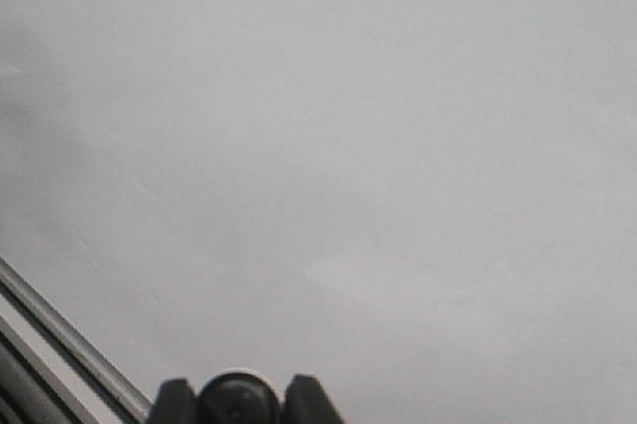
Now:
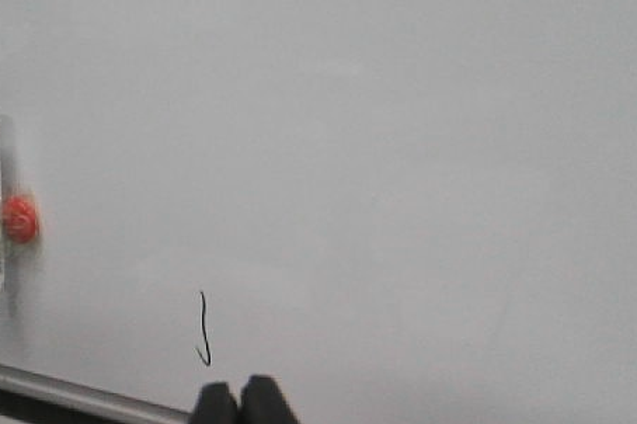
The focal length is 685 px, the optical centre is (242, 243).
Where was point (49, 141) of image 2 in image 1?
[257, 211]
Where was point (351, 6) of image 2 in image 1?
out of view
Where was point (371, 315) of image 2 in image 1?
out of view
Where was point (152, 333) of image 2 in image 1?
out of view
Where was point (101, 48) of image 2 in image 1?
[356, 136]
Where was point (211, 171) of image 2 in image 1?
[452, 349]
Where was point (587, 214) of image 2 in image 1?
out of view
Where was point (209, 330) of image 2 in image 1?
out of view
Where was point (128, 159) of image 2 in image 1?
[346, 278]
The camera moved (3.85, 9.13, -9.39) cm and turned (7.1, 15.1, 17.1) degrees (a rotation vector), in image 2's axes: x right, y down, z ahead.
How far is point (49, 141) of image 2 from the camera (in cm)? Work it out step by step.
Match in image 1: (257, 211)
Lens distortion: small
Corrected for the turn = (257, 211) rotated by (-7.1, -15.1, -17.1) degrees = (78, 320)
Disparity in y = 320 - 141 = 179 px
Pixels from centre = 320 - 243 = 77 px
Depth = (focal length * move down - pixels from centre * move ahead) / disparity = (685 * 9.13 - 77 * (-9.39)) / 179 = (6254.05 - (-723.03)) / 179 = 6977.08 / 179 = 39.0 cm
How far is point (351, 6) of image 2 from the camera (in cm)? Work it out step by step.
Match in image 1: out of view, so can't triangulate
Estimated depth ~ 29.1 cm
